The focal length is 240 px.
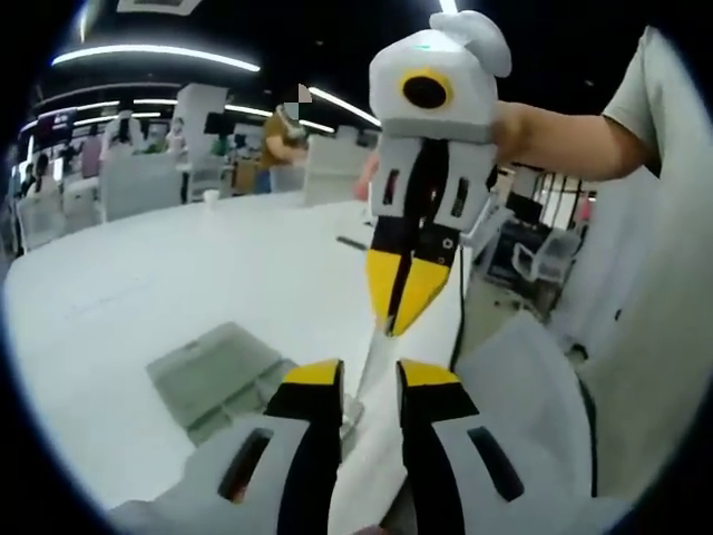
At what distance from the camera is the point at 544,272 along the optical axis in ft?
6.25

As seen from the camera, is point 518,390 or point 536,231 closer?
point 518,390

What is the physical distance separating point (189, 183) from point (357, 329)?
280.3cm

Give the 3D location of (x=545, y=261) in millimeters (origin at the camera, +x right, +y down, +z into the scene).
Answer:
(1793, 22, 1892)

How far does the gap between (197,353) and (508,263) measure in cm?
326.6

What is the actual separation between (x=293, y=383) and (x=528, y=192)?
5820 millimetres

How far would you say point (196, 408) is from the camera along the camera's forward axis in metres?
0.17

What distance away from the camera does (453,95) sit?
93mm

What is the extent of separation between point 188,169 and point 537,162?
3037 mm

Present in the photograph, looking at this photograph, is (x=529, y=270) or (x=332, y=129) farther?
(x=332, y=129)

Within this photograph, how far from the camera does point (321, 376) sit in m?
0.09

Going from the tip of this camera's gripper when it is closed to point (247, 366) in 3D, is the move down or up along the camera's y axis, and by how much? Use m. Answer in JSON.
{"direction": "down", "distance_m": 0.088}

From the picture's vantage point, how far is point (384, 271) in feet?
0.45

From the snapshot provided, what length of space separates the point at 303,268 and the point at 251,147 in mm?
4671

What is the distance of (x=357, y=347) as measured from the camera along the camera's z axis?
0.37 meters

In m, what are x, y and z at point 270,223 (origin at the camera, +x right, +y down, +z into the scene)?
(-0.364, -0.134, 0.835)

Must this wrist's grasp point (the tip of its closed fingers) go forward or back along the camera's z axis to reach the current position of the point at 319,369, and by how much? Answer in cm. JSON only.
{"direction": "back", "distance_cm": 2.9}

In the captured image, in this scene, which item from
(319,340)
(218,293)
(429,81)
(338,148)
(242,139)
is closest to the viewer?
(429,81)

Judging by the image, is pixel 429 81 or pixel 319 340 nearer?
pixel 429 81

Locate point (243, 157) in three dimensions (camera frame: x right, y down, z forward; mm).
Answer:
(-2368, -1945, 3811)

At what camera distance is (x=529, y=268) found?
200.9 centimetres

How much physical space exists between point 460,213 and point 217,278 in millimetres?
499

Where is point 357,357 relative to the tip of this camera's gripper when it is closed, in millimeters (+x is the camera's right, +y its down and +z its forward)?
(-13, 103, 226)

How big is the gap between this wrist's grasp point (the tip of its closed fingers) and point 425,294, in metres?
0.05

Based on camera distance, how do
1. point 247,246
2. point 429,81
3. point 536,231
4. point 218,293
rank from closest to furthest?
point 429,81, point 218,293, point 247,246, point 536,231

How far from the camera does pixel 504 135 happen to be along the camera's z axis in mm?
142

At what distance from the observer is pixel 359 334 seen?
0.40m
